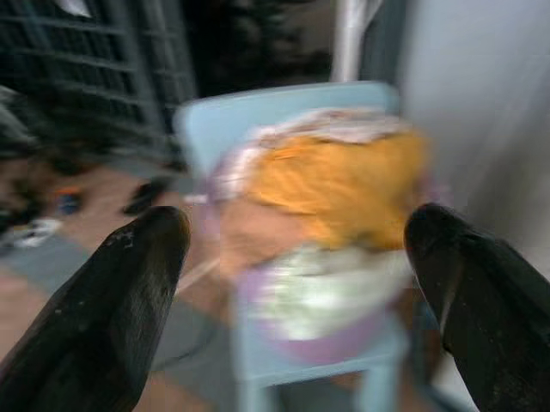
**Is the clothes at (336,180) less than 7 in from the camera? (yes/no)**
No

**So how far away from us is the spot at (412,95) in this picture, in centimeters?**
I'd say 91.9 cm.

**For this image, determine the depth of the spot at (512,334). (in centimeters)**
I'd say 6.0 cm.

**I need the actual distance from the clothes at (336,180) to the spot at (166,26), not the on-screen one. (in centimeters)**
Straight line: 102.8 cm.

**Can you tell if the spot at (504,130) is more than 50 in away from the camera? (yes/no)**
No

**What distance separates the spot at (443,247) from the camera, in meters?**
The spot at (443,247) sits about 0.080 m away.

